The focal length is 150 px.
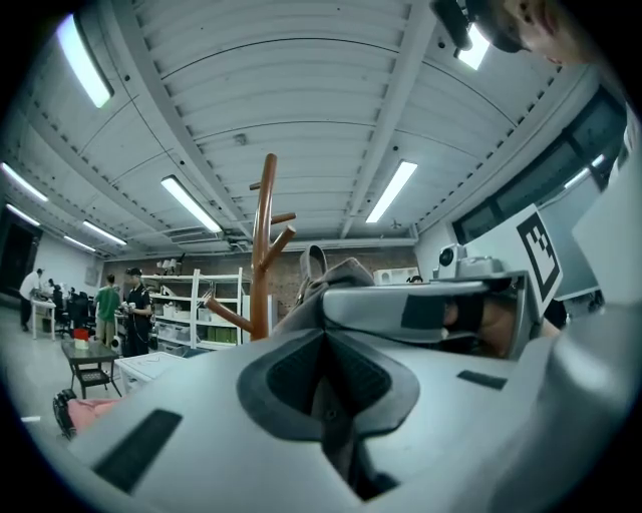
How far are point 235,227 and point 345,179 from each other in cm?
220.0

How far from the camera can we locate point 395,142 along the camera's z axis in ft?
4.21

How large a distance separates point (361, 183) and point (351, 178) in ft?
0.67

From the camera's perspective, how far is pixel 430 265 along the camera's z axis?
2852 mm

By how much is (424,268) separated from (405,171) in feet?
8.55

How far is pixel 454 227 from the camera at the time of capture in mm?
2362

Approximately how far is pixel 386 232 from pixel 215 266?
3972 millimetres

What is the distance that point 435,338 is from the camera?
6.7 centimetres

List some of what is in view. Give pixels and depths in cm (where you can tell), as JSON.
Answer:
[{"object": "cap", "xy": [336, 277], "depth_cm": 10.2}, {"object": "rack", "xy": [266, 250]}]

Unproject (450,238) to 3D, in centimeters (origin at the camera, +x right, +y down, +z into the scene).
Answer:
(245.2, -34.5, 230.1)

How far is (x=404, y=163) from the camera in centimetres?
117.7

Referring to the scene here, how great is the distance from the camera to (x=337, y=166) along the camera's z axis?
64.41 inches

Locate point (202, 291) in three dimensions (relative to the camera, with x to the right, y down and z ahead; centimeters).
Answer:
(-246.2, 70.8, 263.7)

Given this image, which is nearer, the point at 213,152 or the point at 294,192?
the point at 213,152

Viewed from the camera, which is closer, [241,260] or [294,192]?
[294,192]

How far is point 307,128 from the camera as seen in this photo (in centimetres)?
115.6

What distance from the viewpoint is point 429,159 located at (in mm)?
1444

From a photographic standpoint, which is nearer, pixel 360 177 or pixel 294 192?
pixel 360 177
